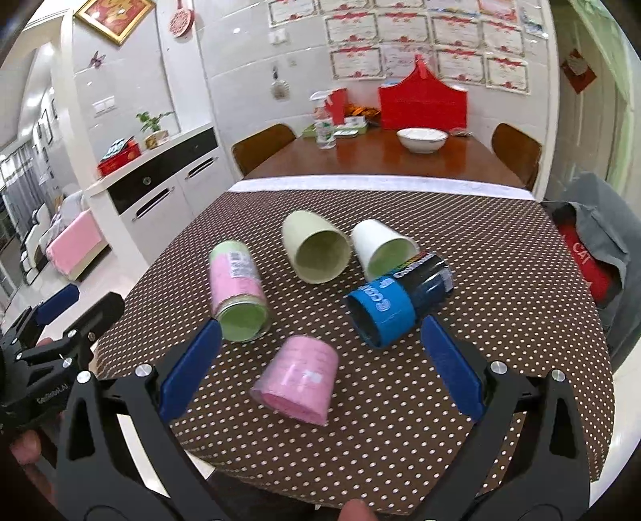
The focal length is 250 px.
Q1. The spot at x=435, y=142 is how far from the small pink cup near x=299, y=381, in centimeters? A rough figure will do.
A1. 76 centimeters

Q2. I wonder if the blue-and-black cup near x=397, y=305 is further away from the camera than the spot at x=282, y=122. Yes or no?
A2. no

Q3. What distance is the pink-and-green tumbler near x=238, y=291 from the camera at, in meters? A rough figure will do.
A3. 0.26 meters

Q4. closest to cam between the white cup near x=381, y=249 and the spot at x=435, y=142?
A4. the white cup near x=381, y=249

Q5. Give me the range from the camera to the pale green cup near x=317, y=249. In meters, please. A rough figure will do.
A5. 0.35 meters

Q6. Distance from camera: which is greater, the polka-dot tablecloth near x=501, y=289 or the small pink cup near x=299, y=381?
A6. the polka-dot tablecloth

